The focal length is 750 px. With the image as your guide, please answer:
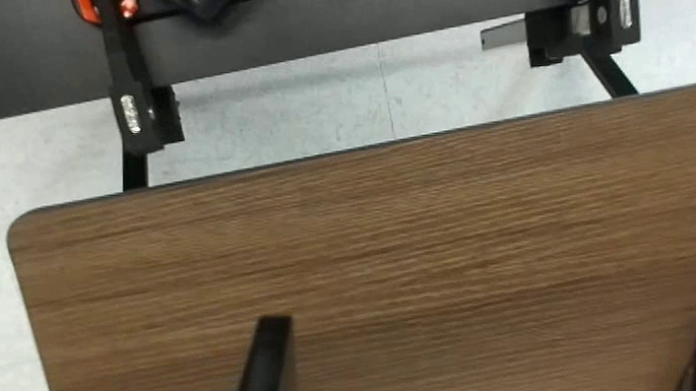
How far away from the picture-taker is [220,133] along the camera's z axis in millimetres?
1174

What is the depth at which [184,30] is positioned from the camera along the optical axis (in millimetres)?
431

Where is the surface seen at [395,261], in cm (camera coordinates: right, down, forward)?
(3.1, 4.3, 48.1)

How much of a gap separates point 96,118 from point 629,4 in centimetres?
89.9

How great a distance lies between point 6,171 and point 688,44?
109.6cm

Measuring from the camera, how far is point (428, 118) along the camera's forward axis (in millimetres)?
1205

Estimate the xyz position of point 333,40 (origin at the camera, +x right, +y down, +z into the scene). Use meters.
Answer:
(-0.008, -0.090, 0.443)

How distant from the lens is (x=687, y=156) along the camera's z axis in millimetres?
494

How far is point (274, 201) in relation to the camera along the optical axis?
0.46 meters

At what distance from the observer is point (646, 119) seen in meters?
0.49

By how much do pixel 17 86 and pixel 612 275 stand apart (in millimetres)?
388

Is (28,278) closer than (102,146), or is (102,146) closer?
(28,278)

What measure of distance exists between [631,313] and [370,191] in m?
0.20

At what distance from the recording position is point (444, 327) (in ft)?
1.62

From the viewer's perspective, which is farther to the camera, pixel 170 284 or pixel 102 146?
pixel 102 146

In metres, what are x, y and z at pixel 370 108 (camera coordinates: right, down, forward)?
(0.036, -0.137, 1.192)

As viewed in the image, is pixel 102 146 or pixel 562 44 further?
pixel 102 146

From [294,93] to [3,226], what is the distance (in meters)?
0.49

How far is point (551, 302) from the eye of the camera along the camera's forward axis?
49.9 cm

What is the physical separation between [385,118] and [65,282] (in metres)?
0.80

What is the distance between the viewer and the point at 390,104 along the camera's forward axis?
1.20 metres
